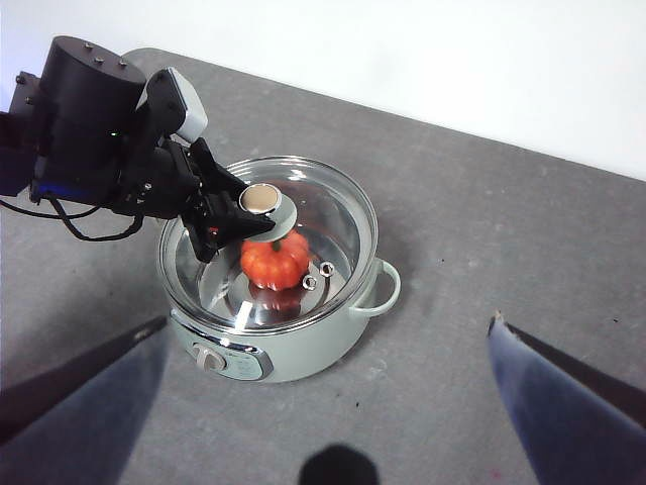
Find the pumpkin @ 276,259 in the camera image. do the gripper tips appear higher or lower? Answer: In the camera image, the gripper tips appear lower than the pumpkin @ 276,259.
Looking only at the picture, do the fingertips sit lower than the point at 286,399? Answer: No.
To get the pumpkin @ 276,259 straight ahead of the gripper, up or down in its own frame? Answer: It's down.
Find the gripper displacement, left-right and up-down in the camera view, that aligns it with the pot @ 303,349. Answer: About 1.1in left and 7.8in down.
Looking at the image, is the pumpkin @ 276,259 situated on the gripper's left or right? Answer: The answer is left.
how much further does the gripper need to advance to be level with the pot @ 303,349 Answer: Around 10.9in to go.
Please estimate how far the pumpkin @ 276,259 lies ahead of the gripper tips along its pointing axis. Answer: Estimated 14.1in.
